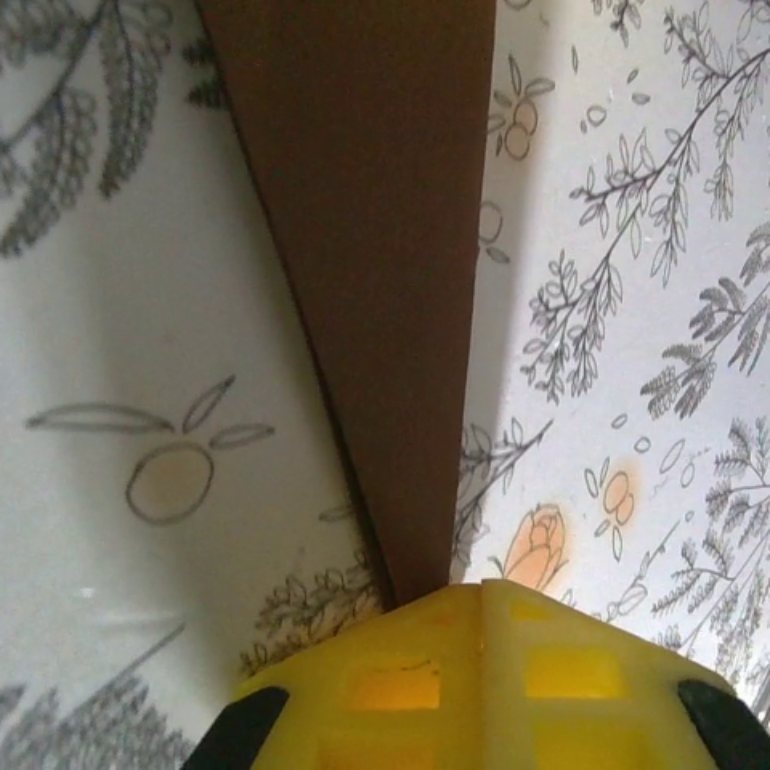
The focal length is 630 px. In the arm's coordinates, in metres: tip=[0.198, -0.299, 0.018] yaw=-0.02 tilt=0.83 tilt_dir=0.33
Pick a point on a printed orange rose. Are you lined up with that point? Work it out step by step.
Printed orange rose: at (534, 560)
Spot straight below the gripper: (460, 603)
Gap right in the image ≈ 0.018 m
Gap up in the image ≈ 0.000 m
Image right, in the arm's axes = (cos(yaw), sin(yaw)) = (cos(-0.02), sin(-0.02)) = (1.000, -0.020)
Image up, in the arm's axes = (-sin(yaw), cos(yaw)) = (0.020, 1.000)
Move = gap right × image right + gap up × image up = 0.018 × (1.000, -0.020) + 0.000 × (0.020, 1.000) = (0.018, 0.000) m
Goal = tip + move = (0.198, -0.299) + (0.018, 0.000) = (0.216, -0.299) m
Distance to move = √(0.018² + 0.000²) = 0.018 m
Lined up (within 0.02 m)? 0.018 < 0.02, so yes
